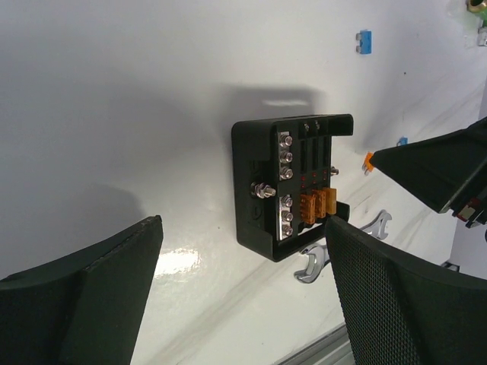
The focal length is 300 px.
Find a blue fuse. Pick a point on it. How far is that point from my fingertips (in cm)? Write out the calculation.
Where the fingertips would meet: at (231, 219), depth: about 15.0 cm
Blue fuse: at (364, 37), depth: about 25.8 cm
Ahead = object depth - fingertip depth = 25.8 - 15.0 = 10.8 cm
Right of the fingertips: about 11.2 cm
Down from the fingertips: about -14.6 cm
Distance = sqrt(ahead^2 + right^2 + down^2) = sqrt(10.8^2 + 11.2^2 + (-14.6)^2) = 21.3 cm
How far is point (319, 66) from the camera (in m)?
0.230
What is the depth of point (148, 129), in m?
0.151
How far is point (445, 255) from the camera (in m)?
0.586
